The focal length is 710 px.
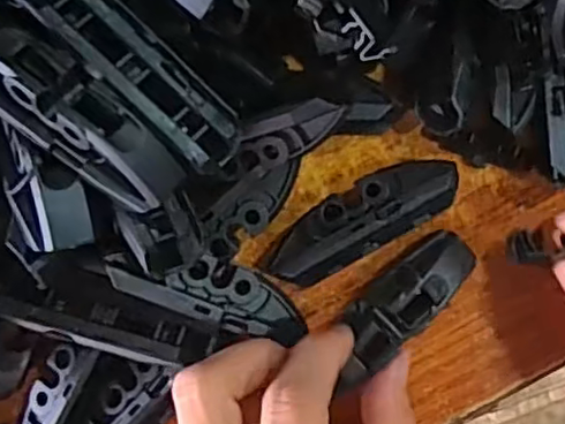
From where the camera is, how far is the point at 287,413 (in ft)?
0.660

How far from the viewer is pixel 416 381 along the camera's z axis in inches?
10.00

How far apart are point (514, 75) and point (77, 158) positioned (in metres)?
0.139

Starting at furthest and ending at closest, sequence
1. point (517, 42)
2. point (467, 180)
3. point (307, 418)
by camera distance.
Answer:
1. point (467, 180)
2. point (517, 42)
3. point (307, 418)

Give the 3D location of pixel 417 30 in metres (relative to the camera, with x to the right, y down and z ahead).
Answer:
(0.044, -0.059, 0.230)

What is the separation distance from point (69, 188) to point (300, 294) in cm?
9.2

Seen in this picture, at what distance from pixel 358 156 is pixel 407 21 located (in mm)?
54

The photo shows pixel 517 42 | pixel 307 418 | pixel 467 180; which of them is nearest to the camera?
pixel 307 418

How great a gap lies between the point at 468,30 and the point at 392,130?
4.7 centimetres

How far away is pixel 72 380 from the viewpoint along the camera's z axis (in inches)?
10.18

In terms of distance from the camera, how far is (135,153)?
201 mm

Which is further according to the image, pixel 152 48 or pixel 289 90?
pixel 289 90

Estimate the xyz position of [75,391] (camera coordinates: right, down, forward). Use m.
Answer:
(-0.071, 0.062, 0.256)

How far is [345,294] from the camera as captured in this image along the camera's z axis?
0.260 metres

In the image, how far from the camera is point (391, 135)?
0.852ft

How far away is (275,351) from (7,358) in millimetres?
96

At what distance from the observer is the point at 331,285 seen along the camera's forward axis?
26.1 cm

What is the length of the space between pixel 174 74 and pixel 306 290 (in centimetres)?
9.3

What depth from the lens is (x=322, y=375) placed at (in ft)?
0.695

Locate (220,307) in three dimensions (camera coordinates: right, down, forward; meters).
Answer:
(-0.020, 0.031, 0.237)

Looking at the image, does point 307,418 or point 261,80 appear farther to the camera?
point 261,80

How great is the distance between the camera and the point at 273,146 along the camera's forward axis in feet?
0.754

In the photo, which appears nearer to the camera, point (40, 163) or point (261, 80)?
point (40, 163)
